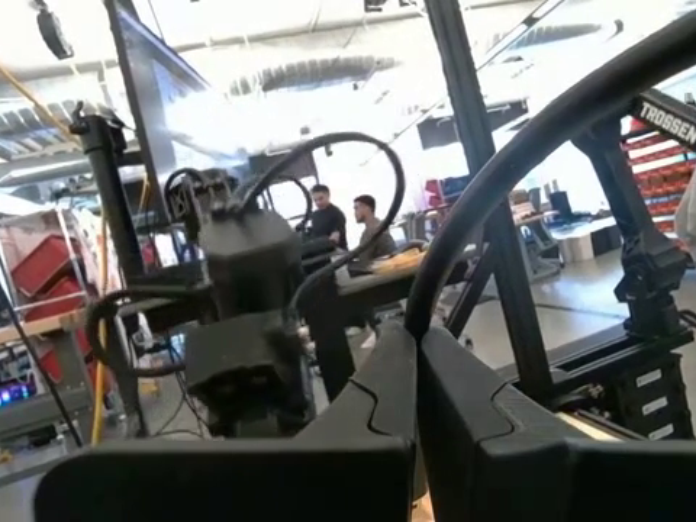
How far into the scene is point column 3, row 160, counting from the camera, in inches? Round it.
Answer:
160 inches.
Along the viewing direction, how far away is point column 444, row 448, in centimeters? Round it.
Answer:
8 centimeters.
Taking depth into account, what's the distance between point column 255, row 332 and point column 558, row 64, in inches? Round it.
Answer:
214 inches.
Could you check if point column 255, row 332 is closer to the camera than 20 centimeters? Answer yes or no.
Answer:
No.
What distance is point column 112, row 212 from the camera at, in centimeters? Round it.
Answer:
96 centimeters.
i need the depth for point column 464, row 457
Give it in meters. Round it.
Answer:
0.07 meters.
